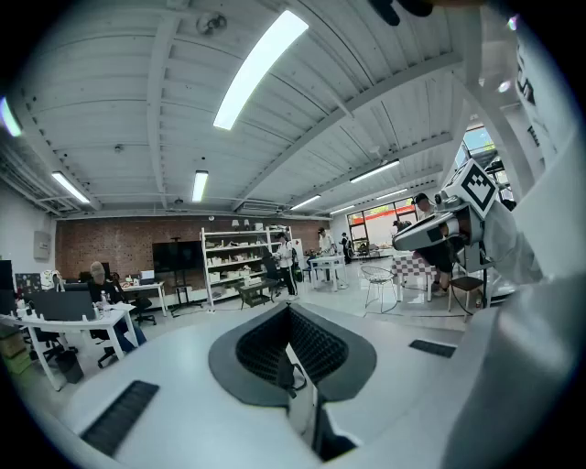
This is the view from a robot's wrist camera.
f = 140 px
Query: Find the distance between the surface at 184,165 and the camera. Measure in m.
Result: Around 1.970 m.
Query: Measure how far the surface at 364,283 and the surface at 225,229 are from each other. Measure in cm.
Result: 438.0 cm
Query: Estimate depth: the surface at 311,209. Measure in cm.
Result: I'd estimate 545.7 cm.
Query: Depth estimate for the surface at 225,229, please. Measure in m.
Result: I'd say 4.248 m.
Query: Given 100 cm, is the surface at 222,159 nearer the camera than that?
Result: No
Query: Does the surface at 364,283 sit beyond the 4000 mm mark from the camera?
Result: No
